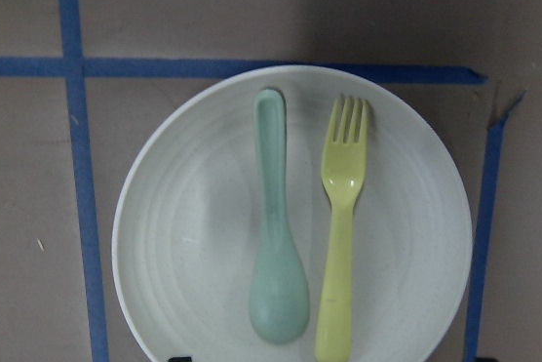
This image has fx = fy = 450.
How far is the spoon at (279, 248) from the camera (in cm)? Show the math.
Real size ≈ 14.8 cm
Opposite edges: (279, 92), (279, 343)
Apparent size = 343 - 92 = 251 px
Distance = focal length * real size / apparent size = 450 * 14.8 / 251 = 26.5 cm
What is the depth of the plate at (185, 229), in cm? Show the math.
Real size ≈ 20.6 cm
Opposite edges: (151, 137), (432, 349)
Apparent size = sqrt((432 - 151)^2 + (349 - 137)^2) = 352 px
Distance = focal length * real size / apparent size = 450 * 20.6 / 352 = 26.3 cm
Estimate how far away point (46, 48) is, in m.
0.237
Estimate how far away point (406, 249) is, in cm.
27.9
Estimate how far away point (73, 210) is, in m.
0.254
